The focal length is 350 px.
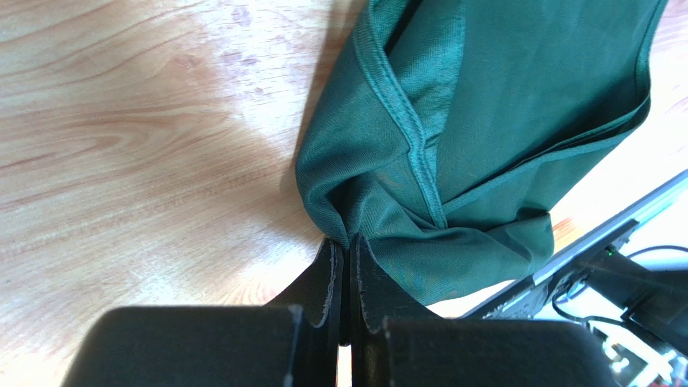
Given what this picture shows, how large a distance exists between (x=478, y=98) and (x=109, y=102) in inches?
5.56

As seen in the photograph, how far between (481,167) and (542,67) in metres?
0.058

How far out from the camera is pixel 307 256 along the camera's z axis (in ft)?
0.523

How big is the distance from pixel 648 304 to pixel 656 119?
0.788ft

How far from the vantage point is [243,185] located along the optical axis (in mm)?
119

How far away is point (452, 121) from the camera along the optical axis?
0.158 m

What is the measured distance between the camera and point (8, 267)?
0.307 ft

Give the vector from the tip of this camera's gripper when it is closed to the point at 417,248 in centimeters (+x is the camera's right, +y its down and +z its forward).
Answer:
(3.6, 0.8, 3.1)

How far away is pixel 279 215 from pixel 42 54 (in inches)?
3.24

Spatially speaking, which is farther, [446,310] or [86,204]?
[446,310]

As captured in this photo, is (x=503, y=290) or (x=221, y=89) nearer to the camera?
(x=221, y=89)

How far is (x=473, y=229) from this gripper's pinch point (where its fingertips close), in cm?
10.0

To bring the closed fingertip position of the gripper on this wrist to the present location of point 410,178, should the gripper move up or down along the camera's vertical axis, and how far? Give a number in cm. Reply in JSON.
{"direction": "up", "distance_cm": 2.8}

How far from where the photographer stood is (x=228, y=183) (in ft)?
0.379

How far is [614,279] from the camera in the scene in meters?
0.449

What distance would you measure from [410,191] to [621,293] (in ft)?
1.468

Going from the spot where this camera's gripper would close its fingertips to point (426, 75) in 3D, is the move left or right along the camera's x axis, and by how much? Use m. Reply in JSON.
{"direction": "right", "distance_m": 0.029}

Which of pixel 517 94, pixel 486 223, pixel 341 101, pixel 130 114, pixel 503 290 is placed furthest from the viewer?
pixel 503 290

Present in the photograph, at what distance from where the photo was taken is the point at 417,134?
141mm

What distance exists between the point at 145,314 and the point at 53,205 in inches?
3.27

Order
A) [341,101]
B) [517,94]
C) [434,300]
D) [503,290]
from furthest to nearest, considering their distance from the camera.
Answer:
1. [503,290]
2. [434,300]
3. [517,94]
4. [341,101]

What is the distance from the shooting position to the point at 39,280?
0.328 feet

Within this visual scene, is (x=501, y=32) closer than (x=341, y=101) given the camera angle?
No

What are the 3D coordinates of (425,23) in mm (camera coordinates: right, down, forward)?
(26, -59, 117)

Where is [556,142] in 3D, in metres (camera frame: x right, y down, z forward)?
(0.134, -0.035, 0.224)

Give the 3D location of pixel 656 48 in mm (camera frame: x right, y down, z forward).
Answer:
(210, -101, 236)

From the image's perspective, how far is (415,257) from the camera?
17.9 centimetres
